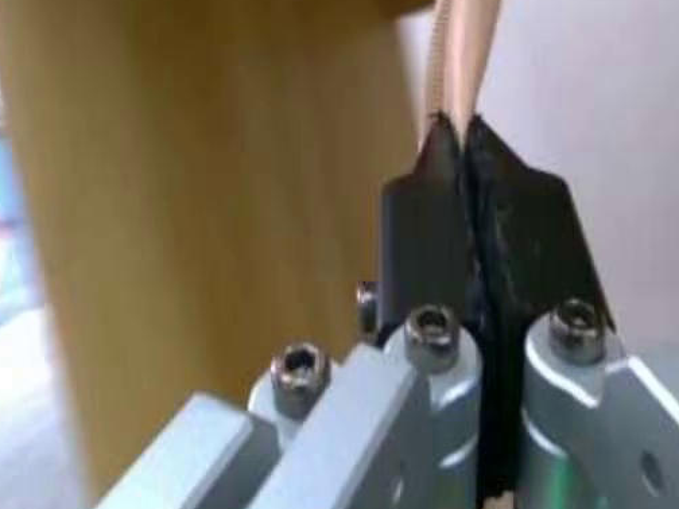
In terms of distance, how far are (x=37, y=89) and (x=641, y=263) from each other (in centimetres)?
69.0

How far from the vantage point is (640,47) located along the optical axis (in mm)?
715

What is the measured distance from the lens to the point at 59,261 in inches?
14.88

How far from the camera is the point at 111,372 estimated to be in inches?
15.76

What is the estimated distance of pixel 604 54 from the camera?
0.741 meters

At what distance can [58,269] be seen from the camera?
37.8cm

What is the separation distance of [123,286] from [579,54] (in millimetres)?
584

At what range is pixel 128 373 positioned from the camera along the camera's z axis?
407 millimetres

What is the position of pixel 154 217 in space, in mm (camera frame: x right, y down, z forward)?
(-115, -18, 420)

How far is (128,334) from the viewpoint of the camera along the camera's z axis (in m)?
0.408

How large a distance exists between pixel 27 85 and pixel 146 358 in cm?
13.7

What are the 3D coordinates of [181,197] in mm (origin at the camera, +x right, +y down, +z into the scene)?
(-101, -29, 432)

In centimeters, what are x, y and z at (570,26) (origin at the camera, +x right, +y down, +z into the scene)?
(28.3, -20.9, 75.5)

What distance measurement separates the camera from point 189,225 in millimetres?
437

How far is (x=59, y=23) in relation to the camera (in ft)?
1.239

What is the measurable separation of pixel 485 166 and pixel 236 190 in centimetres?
34.5
